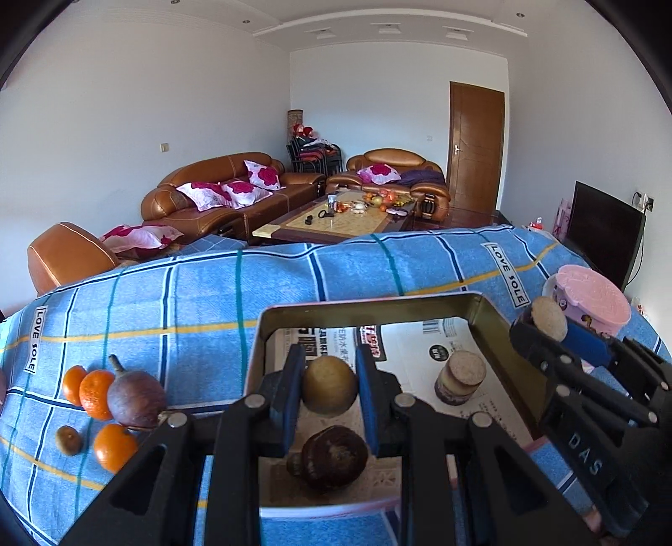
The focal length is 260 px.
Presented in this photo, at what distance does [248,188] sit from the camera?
7.266 ft

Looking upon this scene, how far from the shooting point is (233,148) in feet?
8.90

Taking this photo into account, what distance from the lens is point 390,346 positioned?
0.706 feet

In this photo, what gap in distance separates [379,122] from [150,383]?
4.16 meters

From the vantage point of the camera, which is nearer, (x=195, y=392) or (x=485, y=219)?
(x=195, y=392)

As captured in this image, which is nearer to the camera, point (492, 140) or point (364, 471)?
point (364, 471)

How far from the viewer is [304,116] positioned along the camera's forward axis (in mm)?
3543

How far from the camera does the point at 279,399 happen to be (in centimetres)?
7.8

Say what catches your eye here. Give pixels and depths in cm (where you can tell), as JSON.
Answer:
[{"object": "stem", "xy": [116, 363], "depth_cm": 13.9}, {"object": "dark brown fruit", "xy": [334, 458], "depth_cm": 11.6}, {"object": "newspaper-lined metal tray", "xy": [378, 303], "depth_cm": 20.7}, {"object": "round brownish-yellow fruit", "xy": [330, 391], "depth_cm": 9.6}, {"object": "small brown fruit", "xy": [68, 440]}]

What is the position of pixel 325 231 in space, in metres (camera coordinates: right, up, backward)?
(-0.014, 0.299, -1.354)

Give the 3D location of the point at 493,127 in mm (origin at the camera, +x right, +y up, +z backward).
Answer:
(2489, 2417, -2712)

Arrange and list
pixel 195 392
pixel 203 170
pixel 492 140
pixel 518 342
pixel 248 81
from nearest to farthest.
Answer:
pixel 518 342, pixel 195 392, pixel 203 170, pixel 248 81, pixel 492 140

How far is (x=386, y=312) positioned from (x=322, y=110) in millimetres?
4292

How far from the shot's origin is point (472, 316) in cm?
22.2

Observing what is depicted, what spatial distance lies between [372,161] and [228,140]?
1962 mm

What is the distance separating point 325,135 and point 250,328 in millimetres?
4193

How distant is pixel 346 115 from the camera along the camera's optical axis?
3.36m

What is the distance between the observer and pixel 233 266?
24.3 centimetres
